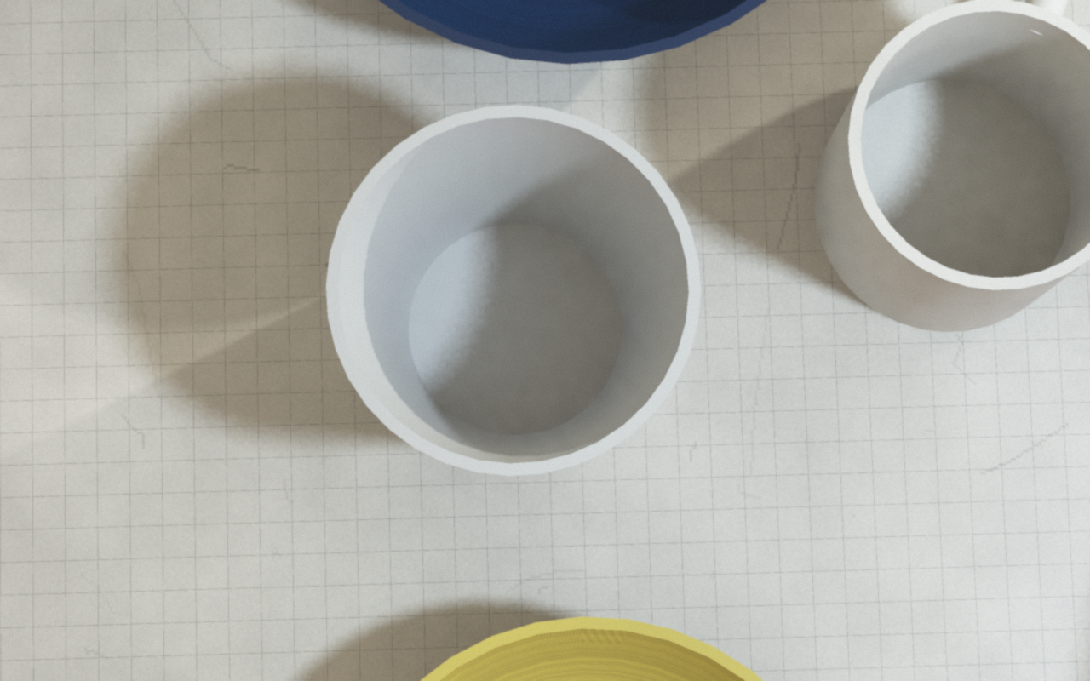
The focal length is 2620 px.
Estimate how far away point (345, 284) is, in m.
0.644
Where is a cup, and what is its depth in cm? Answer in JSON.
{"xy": [513, 290], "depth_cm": 71.2}
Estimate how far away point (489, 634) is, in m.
0.704
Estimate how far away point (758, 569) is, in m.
0.707
